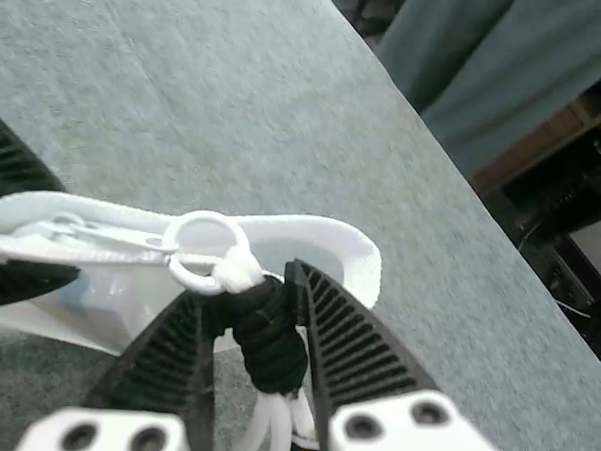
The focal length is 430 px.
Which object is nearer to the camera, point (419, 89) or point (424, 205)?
point (424, 205)

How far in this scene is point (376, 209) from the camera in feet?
1.416

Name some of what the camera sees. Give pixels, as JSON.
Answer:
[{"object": "white ring", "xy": [202, 246]}, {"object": "black zipper pull cord", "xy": [268, 334]}]

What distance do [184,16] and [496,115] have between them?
2.137ft

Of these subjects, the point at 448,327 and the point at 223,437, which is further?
the point at 448,327

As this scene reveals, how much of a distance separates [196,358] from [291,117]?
375 mm

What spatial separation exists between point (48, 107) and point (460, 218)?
41.3 centimetres

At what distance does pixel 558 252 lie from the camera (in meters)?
1.695

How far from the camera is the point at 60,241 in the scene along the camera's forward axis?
0.122m

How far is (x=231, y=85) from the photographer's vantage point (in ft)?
1.409

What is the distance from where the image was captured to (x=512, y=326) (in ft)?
1.424

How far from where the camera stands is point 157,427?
7.1cm

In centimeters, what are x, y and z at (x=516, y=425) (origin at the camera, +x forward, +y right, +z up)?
(38.6, 20.0, -18.4)

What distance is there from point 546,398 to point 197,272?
0.425 m

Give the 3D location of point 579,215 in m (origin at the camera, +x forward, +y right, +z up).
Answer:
(1.668, 1.110, 0.020)

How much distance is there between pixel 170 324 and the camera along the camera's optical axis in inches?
4.01

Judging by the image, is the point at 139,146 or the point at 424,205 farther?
the point at 424,205

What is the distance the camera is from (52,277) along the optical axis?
0.455 feet
